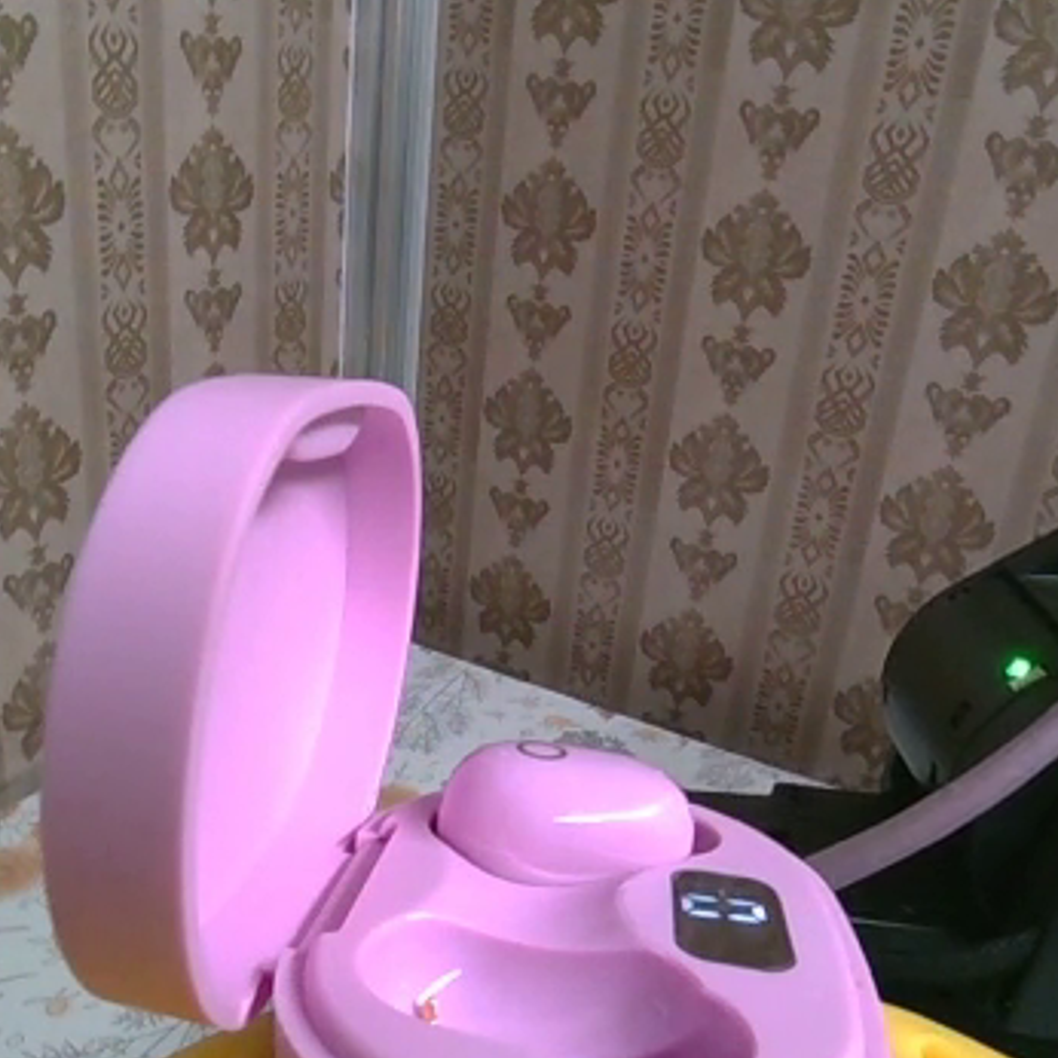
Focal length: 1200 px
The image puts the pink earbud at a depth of 3.7 in.
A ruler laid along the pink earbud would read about 0.8 in.
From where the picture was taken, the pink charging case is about 3.1 in away.
